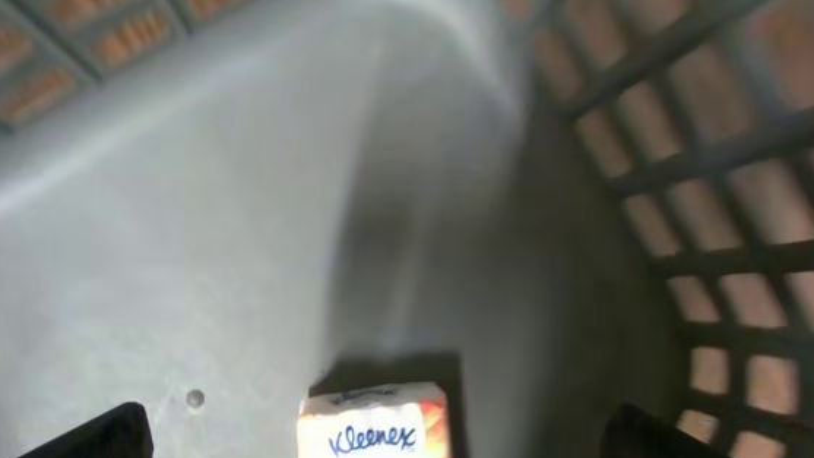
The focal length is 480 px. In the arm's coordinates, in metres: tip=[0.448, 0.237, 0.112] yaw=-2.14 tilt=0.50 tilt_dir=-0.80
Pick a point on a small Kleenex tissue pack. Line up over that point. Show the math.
Small Kleenex tissue pack: at (379, 447)
Going straight down, the gripper lands at: (343, 356)
Offset right in the picture ≈ 0.010 m
Offset up in the picture ≈ -0.025 m
Picture right, in the arm's axes = (cos(yaw), sin(yaw)) = (cos(-2.14), sin(-2.14)) = (-0.539, -0.842)
Picture up, in the arm's axes = (-sin(yaw), cos(yaw)) = (0.842, -0.539)
Move = offset right × picture right + offset up × picture up = 0.010 × (-0.539, -0.842) + (-0.025) × (0.842, -0.539) = (-0.026, 0.005) m
New position = tip + move = (0.448, 0.237) + (-0.026, 0.005) = (0.422, 0.242) m
Length of the move = √((-0.026)² + 0.005²) = 0.026 m
Lined up before moving (within 0.02 m)? 0.026 ≥ 0.02, so no
